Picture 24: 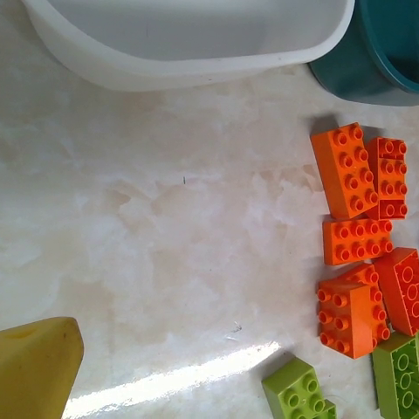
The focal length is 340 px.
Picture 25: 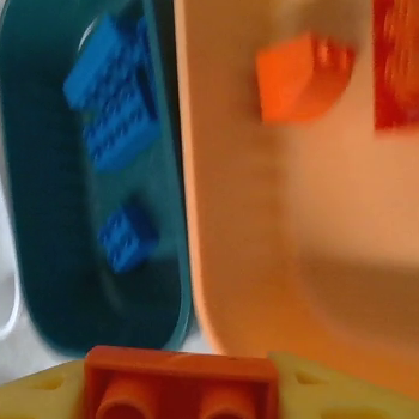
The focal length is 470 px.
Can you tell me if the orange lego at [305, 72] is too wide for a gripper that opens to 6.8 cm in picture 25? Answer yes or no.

no

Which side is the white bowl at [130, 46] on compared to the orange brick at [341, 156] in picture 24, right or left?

left

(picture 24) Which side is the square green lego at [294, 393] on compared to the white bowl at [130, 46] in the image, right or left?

right

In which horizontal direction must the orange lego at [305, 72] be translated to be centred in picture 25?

left

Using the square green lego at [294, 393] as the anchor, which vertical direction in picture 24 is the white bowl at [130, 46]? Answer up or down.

up

